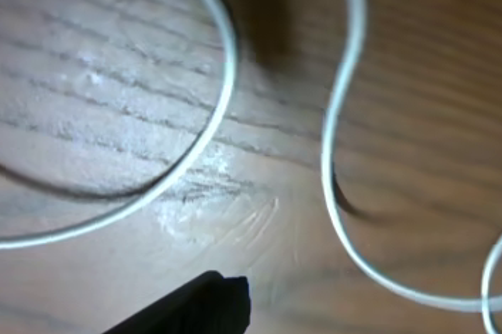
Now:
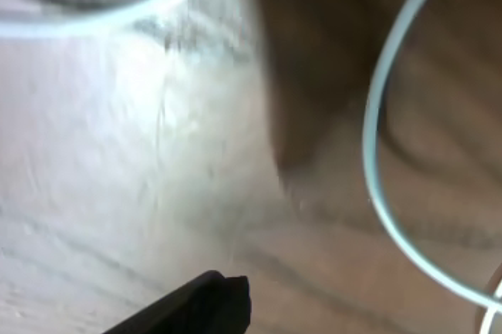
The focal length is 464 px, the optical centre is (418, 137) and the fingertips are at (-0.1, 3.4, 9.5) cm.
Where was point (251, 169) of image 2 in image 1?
[267, 257]
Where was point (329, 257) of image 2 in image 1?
[347, 300]
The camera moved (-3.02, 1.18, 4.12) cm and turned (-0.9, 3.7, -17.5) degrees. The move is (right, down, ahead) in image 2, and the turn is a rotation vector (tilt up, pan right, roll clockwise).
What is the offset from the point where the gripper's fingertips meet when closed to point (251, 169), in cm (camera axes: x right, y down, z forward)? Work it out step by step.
Match in image 1: (267, 257)
Lens distortion: small
Corrected for the turn = (267, 257) rotated by (0.9, -3.7, 17.5) degrees = (205, 196)
Parallax in x = 205 - 251 = -46 px
Pixels from centre = 205 - 418 = -213 px
Depth = (focal length × move right - pixels from centre × move ahead) / parallax = (464 × (-3.02) - (-213) × 4.12) / (-46) = (-1401.28 - (-877.56)) / (-46) = -523.72 / (-46) = 11.4 cm
Right of the camera = (x - centre x) × depth / focal length = (251 - 418) × 11.4 / 464 = -4.1 cm
Down from the camera = (y - centre y) × depth / focal length = (169 - 137) × 11.4 / 464 = 0.8 cm
Offset = (right, down, depth) - fingertips = (-4.1, 0.8, 11.4) - (-0.1, 3.4, 9.5) = (-4.0, -2.6, 1.9) cm
Is that point where the fingertips would close? no
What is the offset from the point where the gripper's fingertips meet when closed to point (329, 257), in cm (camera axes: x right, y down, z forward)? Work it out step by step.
Match in image 1: (347, 300)
Lens distortion: small
Corrected for the turn = (347, 300) rotated by (0.9, -3.7, 17.5) degrees = (271, 261)
Parallax in x = 271 - 329 = -58 px
Pixels from centre = 271 - 418 = -147 px
Depth = (focal length × move right - pixels from centre × move ahead) / parallax = (464 × (-3.02) - (-147) × 4.12) / (-58) = (-1401.28 - (-605.64)) / (-58) = -795.64 / (-58) = 13.7 cm
Right of the camera = (x - centre x) × depth / focal length = (329 - 418) × 13.7 / 464 = -2.6 cm
Down from the camera = (y - centre y) × depth / focal length = (257 - 137) × 13.7 / 464 = 3.5 cm
Offset = (right, down, depth) - fingertips = (-2.6, 3.5, 13.7) - (-0.1, 3.4, 9.5) = (-2.5, 0.1, 4.2) cm
Is that point where the fingertips would close? no
